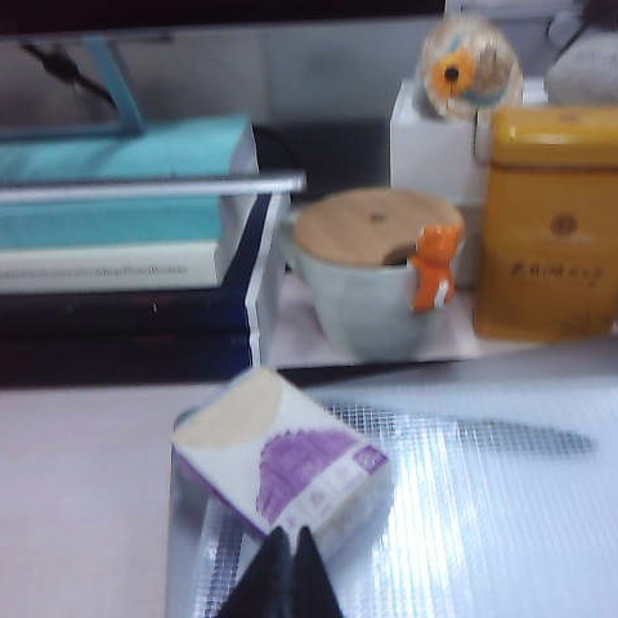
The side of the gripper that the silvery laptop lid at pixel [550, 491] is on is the right.
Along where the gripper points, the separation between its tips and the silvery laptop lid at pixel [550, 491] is 11 cm.
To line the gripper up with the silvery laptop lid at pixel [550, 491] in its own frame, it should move 9 cm right and 11 cm down.
